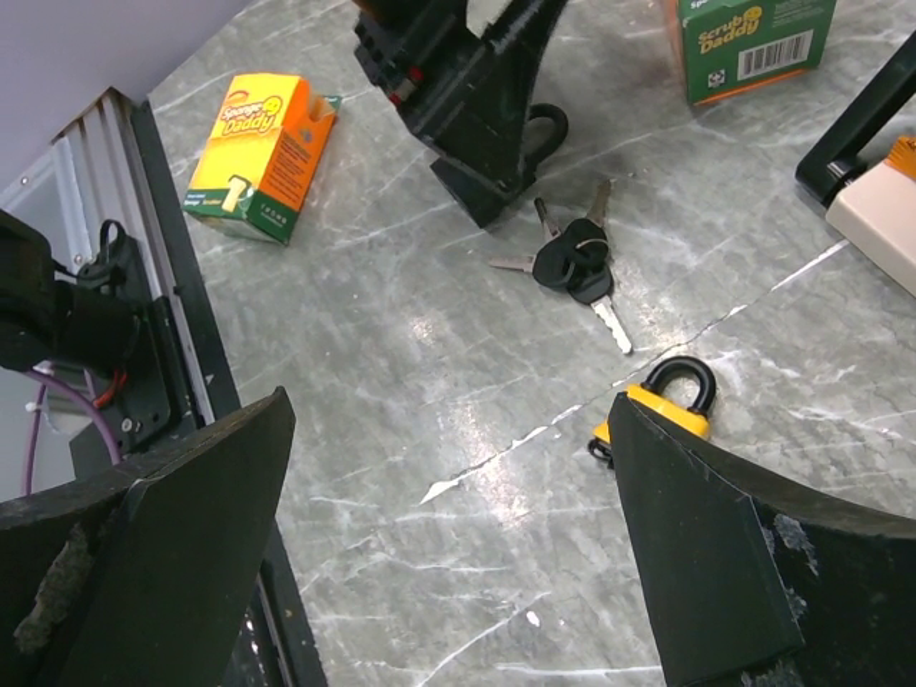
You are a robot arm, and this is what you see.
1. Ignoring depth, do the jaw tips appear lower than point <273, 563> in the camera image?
no
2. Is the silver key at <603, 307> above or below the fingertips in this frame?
above
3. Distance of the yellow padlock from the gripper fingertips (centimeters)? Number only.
18.4
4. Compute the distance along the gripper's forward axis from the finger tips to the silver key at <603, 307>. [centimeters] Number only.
14.2
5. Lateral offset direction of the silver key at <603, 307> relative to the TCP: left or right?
right
